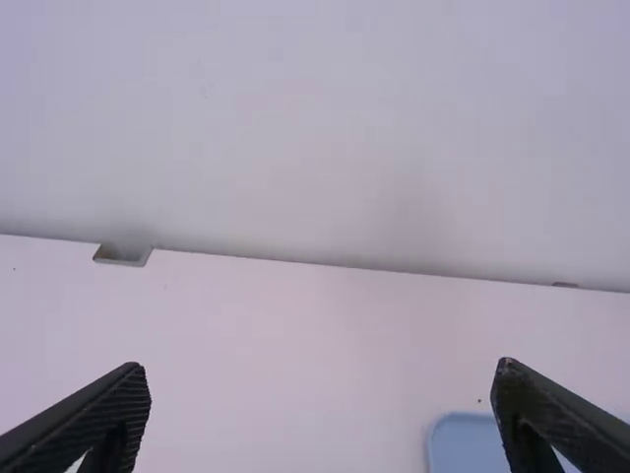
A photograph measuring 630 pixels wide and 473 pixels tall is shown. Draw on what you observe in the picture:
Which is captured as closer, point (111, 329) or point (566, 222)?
point (111, 329)

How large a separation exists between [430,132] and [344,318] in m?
0.22

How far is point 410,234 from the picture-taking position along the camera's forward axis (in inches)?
18.56

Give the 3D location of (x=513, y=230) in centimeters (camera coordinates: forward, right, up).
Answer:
(45.8, 23.5, 1.3)

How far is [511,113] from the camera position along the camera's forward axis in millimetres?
361

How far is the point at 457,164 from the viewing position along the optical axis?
402 mm

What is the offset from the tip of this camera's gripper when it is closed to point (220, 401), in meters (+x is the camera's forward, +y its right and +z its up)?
(0.262, -0.090, -0.114)

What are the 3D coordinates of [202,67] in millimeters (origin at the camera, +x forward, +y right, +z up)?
(349, -104, 158)

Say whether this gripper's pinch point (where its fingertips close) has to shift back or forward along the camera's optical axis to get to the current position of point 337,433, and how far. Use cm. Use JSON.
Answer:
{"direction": "forward", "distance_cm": 25.0}

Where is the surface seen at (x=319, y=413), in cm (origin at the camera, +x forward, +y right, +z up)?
(35.7, 0.3, -15.9)

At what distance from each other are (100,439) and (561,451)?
0.09m

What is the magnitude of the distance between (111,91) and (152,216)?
6.20 inches

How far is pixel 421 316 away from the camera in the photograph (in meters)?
0.45

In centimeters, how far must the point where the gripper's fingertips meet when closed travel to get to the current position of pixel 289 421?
28.6

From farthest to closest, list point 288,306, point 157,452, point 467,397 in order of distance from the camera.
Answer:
1. point 288,306
2. point 467,397
3. point 157,452

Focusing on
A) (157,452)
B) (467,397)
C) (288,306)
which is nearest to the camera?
(157,452)

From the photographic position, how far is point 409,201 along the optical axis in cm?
43.9

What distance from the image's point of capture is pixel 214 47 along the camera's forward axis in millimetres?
337

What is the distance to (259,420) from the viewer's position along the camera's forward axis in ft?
1.14

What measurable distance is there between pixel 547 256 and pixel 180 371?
1.481 feet

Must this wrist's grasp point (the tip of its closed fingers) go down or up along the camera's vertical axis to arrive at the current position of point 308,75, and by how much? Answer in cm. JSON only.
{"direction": "up", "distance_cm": 18.5}

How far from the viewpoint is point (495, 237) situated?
0.47m

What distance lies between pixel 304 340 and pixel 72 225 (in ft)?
1.11

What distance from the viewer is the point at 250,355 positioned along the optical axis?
39.3 cm

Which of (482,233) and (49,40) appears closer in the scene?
(49,40)

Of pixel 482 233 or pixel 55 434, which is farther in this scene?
pixel 482 233

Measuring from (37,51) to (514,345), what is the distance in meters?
0.56
